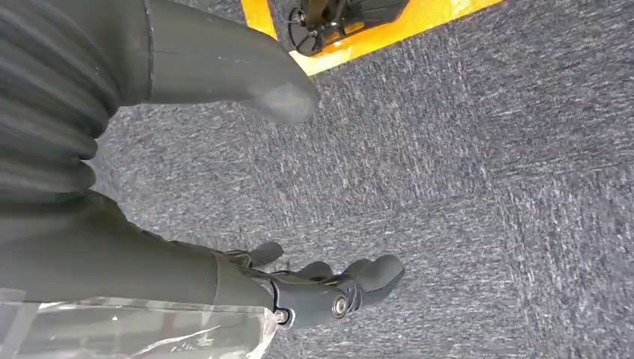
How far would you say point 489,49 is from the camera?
537 millimetres

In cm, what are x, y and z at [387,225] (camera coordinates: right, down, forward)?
(14.5, 9.0, 66.8)

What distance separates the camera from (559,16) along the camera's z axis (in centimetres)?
49.1

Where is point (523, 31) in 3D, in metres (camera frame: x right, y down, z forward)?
(0.330, -0.242, 0.513)

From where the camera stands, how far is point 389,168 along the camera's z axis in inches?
25.34

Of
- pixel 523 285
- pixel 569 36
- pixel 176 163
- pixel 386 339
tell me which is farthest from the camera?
pixel 176 163

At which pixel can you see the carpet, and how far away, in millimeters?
(486, 187), 581 millimeters

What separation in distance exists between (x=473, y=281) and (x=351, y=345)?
1.069 feet

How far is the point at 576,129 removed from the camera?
1.678 feet

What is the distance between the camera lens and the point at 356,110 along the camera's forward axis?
646 millimetres

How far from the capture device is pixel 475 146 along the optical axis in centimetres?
57.4

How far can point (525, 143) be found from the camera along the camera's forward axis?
543mm

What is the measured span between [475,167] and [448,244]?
0.519 feet

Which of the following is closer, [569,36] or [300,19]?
[569,36]

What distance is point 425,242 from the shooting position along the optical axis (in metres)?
0.645

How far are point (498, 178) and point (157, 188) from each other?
0.845 meters

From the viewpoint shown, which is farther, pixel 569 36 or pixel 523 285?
pixel 523 285

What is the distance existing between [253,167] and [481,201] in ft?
1.608
